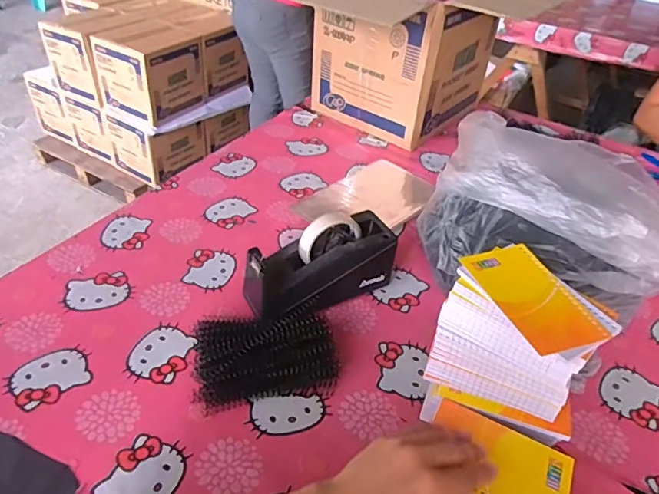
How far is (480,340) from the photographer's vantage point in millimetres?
490

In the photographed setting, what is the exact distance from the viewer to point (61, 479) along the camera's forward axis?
489mm

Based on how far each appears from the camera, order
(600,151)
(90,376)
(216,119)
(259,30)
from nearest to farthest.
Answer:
(90,376), (600,151), (259,30), (216,119)

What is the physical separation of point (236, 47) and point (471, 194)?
2.007 meters

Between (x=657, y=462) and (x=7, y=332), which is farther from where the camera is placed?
(x=7, y=332)

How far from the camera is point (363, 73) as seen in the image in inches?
41.22

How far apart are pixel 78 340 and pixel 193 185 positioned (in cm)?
37.8

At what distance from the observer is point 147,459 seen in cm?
51.1

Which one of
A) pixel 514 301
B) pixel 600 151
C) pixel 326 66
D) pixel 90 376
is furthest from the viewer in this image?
pixel 326 66

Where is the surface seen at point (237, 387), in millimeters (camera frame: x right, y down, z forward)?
(-104, 160, 563)

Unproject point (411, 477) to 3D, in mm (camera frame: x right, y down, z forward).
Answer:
(63, 179, 384)

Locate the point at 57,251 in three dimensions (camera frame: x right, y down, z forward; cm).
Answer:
(-41.0, 0.8, 74.8)

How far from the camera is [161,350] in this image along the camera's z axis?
24.30 inches

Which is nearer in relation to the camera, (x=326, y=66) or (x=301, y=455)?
(x=301, y=455)

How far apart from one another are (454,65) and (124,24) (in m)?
1.781

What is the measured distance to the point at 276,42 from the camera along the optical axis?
2.049 m

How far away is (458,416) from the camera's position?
49.2cm

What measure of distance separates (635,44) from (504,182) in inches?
67.52

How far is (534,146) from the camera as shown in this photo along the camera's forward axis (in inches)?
25.60

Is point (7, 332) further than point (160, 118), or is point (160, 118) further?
point (160, 118)

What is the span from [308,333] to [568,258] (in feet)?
1.099

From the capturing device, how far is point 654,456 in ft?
1.812

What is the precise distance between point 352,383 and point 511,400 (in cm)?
18.5
